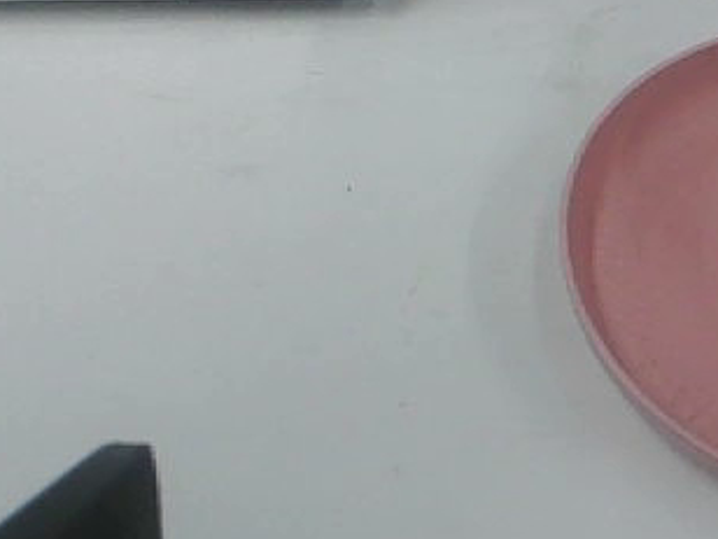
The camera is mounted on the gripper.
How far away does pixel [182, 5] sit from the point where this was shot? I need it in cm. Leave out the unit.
56.7
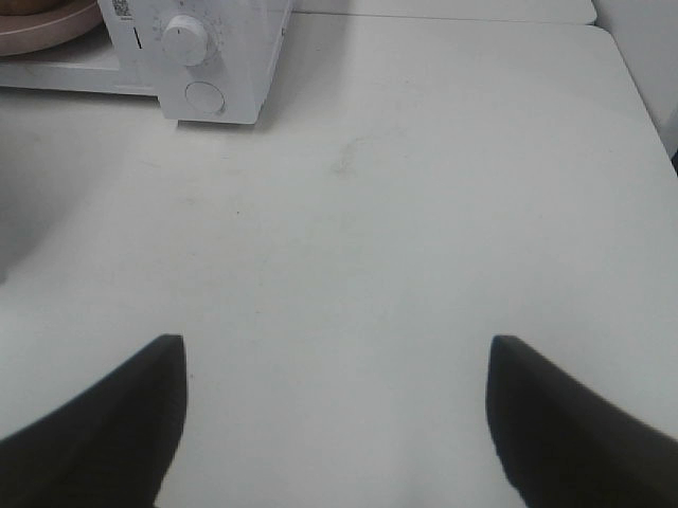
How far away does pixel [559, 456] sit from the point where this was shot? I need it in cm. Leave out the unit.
8.8
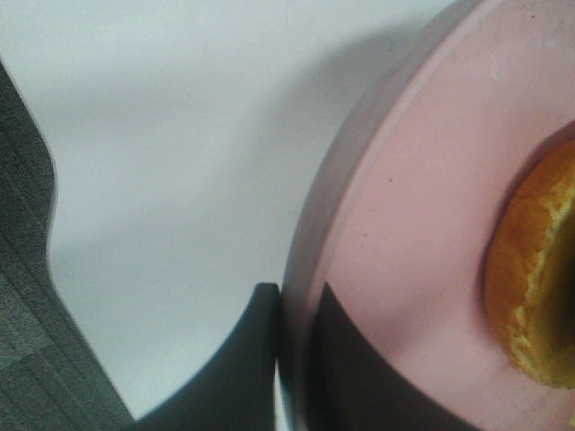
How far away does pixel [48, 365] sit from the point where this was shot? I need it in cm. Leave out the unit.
96.2
